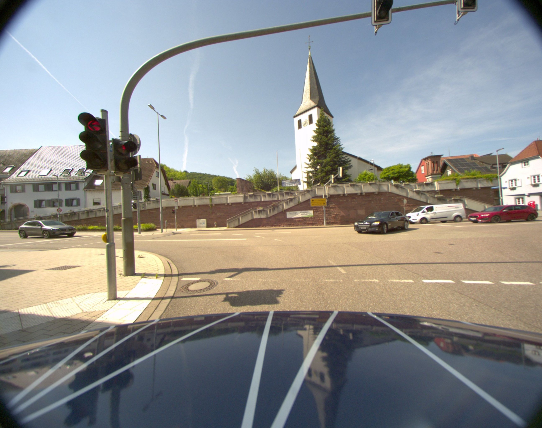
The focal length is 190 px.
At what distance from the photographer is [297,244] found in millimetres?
10436

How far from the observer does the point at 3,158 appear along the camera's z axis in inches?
1470

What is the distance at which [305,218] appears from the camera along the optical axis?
81.7ft

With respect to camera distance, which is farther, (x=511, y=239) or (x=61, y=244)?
(x=61, y=244)

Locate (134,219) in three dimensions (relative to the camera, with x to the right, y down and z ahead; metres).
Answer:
(-21.01, 0.55, 28.98)

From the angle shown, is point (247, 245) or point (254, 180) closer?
point (247, 245)

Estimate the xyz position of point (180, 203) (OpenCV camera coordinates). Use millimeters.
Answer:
(-13755, -1952, 28611)

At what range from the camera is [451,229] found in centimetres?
1396

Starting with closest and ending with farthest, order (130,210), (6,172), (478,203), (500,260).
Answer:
(500,260), (478,203), (130,210), (6,172)

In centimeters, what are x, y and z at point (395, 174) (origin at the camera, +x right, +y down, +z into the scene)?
(1922, -652, 2964)

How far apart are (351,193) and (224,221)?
18114 millimetres

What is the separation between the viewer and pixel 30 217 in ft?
111

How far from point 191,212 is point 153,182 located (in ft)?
50.6

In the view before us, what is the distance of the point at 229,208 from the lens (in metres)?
29.0

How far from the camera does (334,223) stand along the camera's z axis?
2497cm

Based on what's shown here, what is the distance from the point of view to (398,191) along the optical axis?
2421cm

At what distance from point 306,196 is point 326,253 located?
1754cm

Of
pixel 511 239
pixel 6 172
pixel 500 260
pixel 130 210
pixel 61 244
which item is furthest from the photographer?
pixel 6 172

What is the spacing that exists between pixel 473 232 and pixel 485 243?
14.9ft

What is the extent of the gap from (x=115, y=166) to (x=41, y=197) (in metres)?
48.3

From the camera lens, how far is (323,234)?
14.4 metres

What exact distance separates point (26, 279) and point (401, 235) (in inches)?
652
